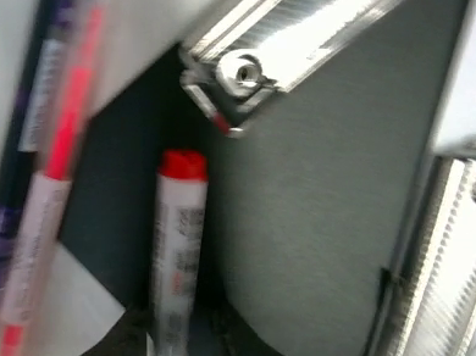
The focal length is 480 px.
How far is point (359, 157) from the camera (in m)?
0.13
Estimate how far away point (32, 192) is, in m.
0.14
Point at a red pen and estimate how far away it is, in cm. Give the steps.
Pixel: (26, 285)
Opposite edges: (29, 199), (64, 208)
Size in pixels = √((64 − 29)² + (208 − 199)²) = 36 px
Actual size ≈ 1.0 cm
Depth = focal length × actual size ÷ size in pixels = 480 × 1.0 ÷ 36 = 13.3 cm
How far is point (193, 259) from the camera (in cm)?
13.5
